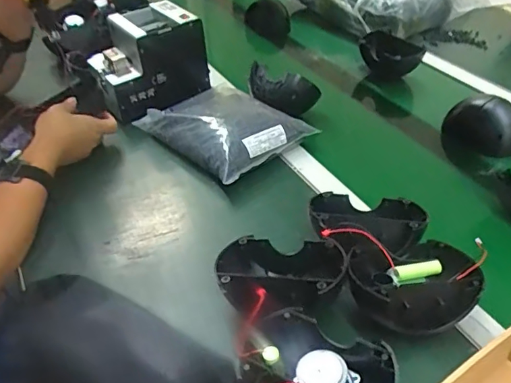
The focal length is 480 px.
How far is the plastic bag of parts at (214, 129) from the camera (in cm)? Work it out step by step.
Edges: (133, 122), (318, 132)
Real span ≈ 30.8 cm
Apparent span = sqrt((318 - 133)^2 + (132 - 122)^2) = 185 px
Depth = focal length * real span / apparent span = 480 * 30.8 / 185 = 79.9 cm
